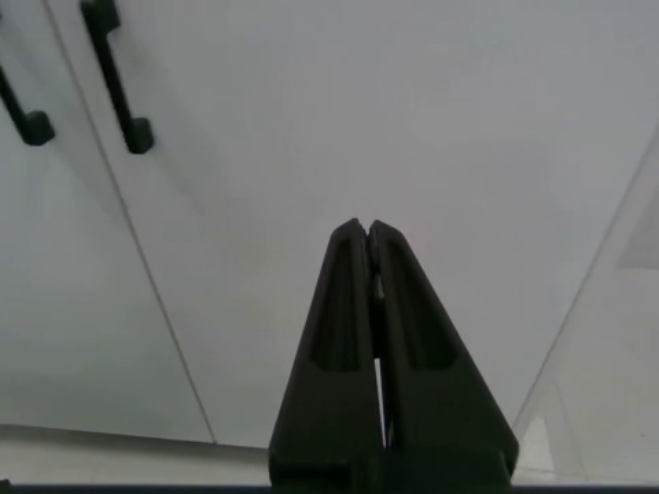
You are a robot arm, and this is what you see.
**Depth of the doors at [352, 124] from the viewer?
1) 181 mm 2) 276 mm**
2

**Which object, point [10, 442] or point [48, 272], has more distance to the camera?
1) point [48, 272] 2) point [10, 442]**
2

**how far away is point [580, 59] from the camera in this shot
1) 22 mm 2) 49 mm 3) 236 mm 4) 108 mm**
3

**Can you tell me whether point [33, 52] or point [11, 187] is closer to the camera?
1) point [11, 187] 2) point [33, 52]**
2

**Estimate the depth separation of point [371, 196] relative to point [556, 131].
1) 102 mm 2) 48 mm**
2

**Give an estimate of the distance between point [11, 187] and the doors at [352, 124].
1) 546 mm 2) 269 mm 3) 2259 mm 4) 1111 mm**
2

